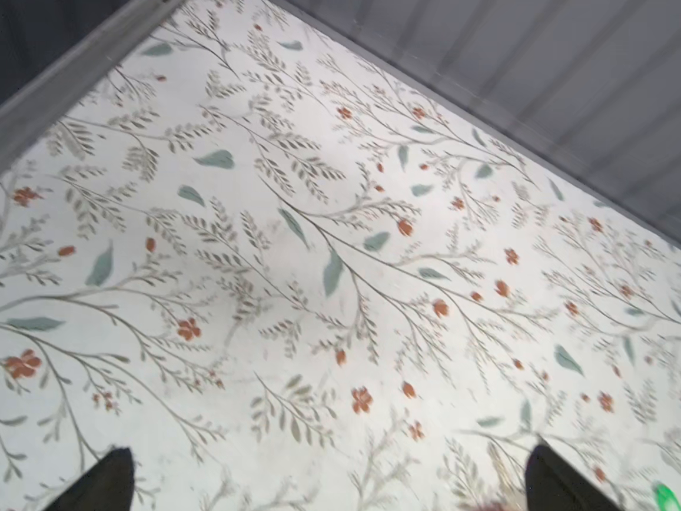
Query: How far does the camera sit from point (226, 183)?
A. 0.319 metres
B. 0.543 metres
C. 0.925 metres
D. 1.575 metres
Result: A
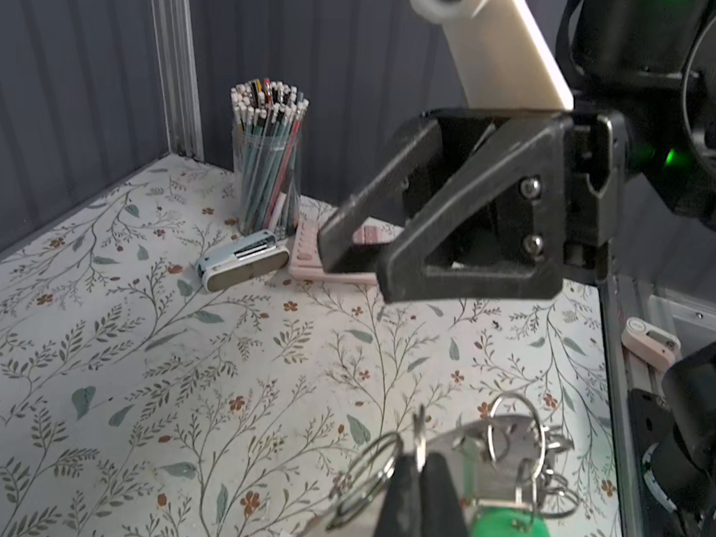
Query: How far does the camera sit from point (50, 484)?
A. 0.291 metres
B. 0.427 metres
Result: B
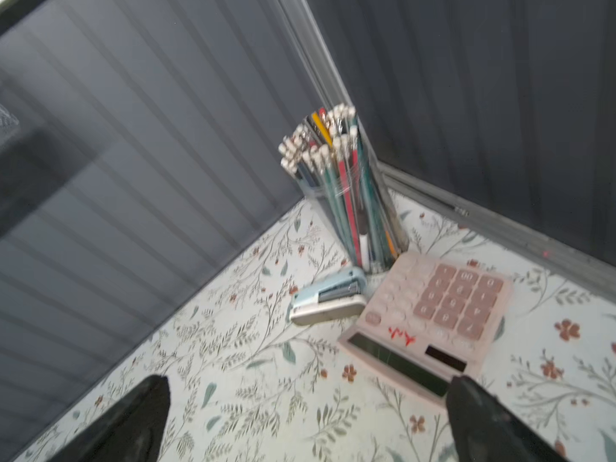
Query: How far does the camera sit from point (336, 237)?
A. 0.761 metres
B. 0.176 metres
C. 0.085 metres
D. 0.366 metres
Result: D
